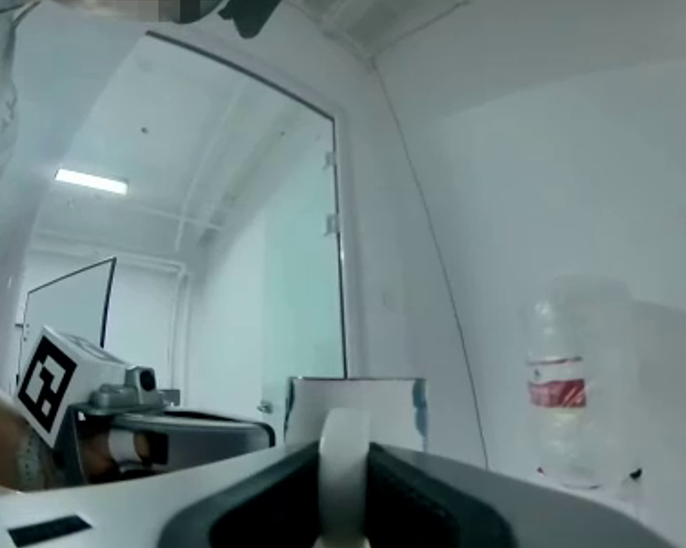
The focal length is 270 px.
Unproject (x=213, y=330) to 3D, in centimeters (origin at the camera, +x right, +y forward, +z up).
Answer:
(-154.4, 304.8, -65.0)

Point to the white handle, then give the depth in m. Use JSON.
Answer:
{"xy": [341, 477], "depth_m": 0.084}

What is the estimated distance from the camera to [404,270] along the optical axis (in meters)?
1.081

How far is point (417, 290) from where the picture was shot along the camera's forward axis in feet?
3.338

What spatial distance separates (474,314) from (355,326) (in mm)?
393

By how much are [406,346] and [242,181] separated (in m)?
2.889

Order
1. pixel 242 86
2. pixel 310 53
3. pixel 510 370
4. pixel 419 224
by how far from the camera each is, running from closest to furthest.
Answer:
pixel 510 370
pixel 419 224
pixel 310 53
pixel 242 86

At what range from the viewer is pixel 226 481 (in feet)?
0.211

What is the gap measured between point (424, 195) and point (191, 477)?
3.825 ft

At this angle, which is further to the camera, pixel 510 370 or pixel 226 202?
pixel 226 202

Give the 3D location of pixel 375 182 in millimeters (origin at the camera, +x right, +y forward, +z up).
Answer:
(144, 1199, 405)

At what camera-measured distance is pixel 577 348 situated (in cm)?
42.6

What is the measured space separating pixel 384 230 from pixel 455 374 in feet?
2.055

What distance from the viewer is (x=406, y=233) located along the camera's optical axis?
1.120 meters

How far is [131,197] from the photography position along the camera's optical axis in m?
3.018

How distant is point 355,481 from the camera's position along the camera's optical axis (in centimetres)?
8.4

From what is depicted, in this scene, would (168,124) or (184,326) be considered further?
(184,326)

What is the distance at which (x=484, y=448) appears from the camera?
685 mm
